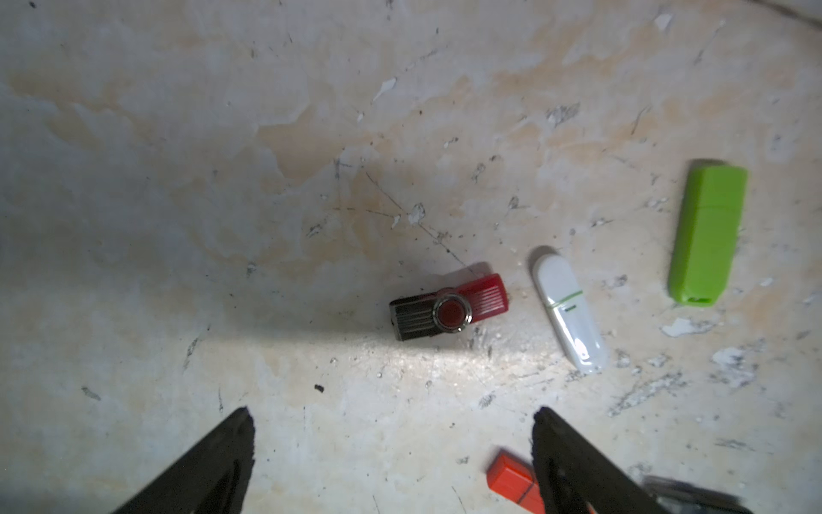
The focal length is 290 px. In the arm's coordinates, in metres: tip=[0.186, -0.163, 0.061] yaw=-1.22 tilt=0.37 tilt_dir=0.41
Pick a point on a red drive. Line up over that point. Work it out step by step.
Red drive: at (443, 311)
Going straight down, the gripper lands at: (404, 351)
Error right in the picture ≈ 0.018 m
Error up in the picture ≈ 0.023 m
Picture right, in the arm's axes = (cos(yaw), sin(yaw)) = (cos(-1.22), sin(-1.22)) = (0.344, -0.939)
Picture up, in the arm's axes = (-sin(yaw), cos(yaw)) = (0.939, 0.344)
Move = error right * picture right + error up * picture up = 0.018 * (0.344, -0.939) + 0.023 * (0.939, 0.344) = (0.028, -0.009) m
Goal = tip + move = (0.186, -0.163) + (0.028, -0.009) = (0.214, -0.172) m
Length of the move = sqrt(0.028^2 + (-0.009)^2) = 0.029 m
Lined up before the move (within 0.02 m)? 0.029 >= 0.02, so no
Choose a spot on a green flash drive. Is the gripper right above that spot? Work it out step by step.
Green flash drive: at (715, 188)
Going straight down, the gripper lands at: (404, 351)
Error right in the picture ≈ 0.134 m
Error up in the picture ≈ 0.076 m
Picture right, in the arm's axes = (cos(yaw), sin(yaw)) = (cos(-1.22), sin(-1.22)) = (0.344, -0.939)
Picture up, in the arm's axes = (-sin(yaw), cos(yaw)) = (0.939, 0.344)
Move = error right * picture right + error up * picture up = 0.134 * (0.344, -0.939) + 0.076 * (0.939, 0.344) = (0.117, -0.100) m
Goal = tip + move = (0.186, -0.163) + (0.117, -0.100) = (0.303, -0.263) m
Length of the move = sqrt(0.117^2 + (-0.100)^2) = 0.154 m
Lined up (within 0.02 m)? 0.154 >= 0.02, so no
